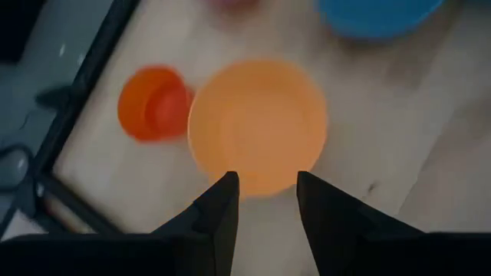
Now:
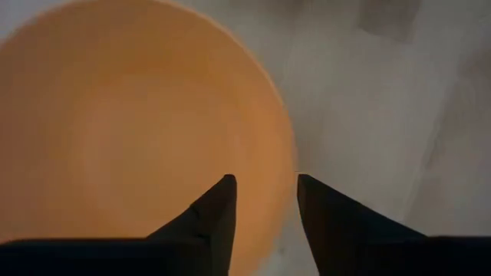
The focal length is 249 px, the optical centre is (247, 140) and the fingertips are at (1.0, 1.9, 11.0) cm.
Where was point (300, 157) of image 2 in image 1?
[332, 150]
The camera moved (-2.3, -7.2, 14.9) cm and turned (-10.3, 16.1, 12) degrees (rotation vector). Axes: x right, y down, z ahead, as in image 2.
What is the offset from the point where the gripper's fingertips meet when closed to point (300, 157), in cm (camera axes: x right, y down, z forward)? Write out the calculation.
Same point in image 1: (332, 150)
Lens distortion: small
Corrected for the turn = (332, 150) rotated by (10.3, -16.1, -12) degrees = (255, 96)
Parallax in y = 96 - 157 = -61 px
Pixels from centre = 96 - 140 = -44 px
Depth = (focal length · move down - pixels from centre · move ahead) / parallax = (249 · (-7.2) - (-44) · 14.9) / (-61) = (-1792.8 - (-655.6)) / (-61) = -1137.2 / (-61) = 18.6 cm
Right of the camera = (x - centre x) · depth / focal length = (300 - 247) · 18.6 / 249 = 4.0 cm
Down from the camera = (y - centre y) · depth / focal length = (157 - 140) · 18.6 / 249 = 1.3 cm
From the fingertips = (right, down, depth) - fingertips = (4.0, 1.3, 18.6) - (1.0, 1.9, 11.0) = (3.0, -0.6, 7.6) cm
Between the fingers? no
